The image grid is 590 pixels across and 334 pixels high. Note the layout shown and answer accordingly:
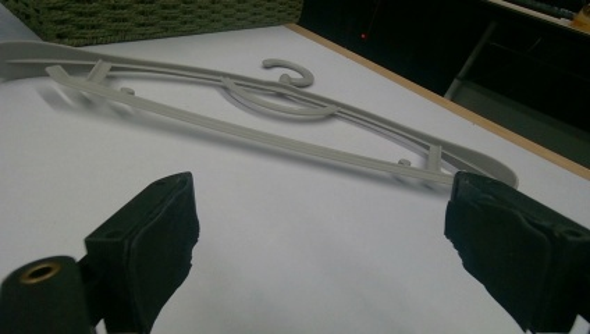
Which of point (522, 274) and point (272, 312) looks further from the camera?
point (272, 312)

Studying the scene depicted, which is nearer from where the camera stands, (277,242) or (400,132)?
(277,242)

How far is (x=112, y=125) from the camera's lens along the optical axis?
222mm

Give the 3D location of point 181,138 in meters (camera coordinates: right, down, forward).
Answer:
(-0.086, -0.021, 0.230)

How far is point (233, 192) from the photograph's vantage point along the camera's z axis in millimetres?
202

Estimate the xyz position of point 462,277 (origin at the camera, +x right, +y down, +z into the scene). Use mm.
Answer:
(108, 72, 194)

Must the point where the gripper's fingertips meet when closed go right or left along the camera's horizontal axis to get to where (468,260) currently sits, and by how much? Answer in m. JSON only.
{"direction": "right", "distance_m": 0.039}

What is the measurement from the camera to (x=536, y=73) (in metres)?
1.356

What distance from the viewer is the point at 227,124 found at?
0.249 metres

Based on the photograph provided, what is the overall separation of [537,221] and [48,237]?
196mm

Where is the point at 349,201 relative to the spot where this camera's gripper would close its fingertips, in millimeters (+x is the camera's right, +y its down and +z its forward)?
(32, 19, 111)

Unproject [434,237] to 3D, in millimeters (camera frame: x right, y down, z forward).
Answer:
(101, 51, 216)

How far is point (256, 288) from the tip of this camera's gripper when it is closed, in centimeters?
7.7

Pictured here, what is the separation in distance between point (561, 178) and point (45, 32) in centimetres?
54.5

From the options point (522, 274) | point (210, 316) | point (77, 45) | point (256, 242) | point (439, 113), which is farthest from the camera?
point (439, 113)

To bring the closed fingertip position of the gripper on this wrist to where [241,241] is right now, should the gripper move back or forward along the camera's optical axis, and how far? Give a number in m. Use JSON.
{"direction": "forward", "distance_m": 0.063}

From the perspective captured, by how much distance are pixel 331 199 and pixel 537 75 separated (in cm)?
162.4

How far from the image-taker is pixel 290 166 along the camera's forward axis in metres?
0.237

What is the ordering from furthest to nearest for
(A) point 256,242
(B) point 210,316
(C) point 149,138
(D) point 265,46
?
(D) point 265,46, (C) point 149,138, (A) point 256,242, (B) point 210,316

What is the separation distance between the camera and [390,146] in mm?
295

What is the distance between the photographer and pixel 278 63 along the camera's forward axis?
1.237 feet

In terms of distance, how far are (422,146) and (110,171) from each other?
27.1cm

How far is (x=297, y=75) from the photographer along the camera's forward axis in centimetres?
37.0

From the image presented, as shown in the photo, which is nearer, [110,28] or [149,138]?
[149,138]

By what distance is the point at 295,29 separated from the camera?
51.3 cm

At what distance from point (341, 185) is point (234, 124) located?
0.334 feet

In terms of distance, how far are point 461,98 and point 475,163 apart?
1477 millimetres
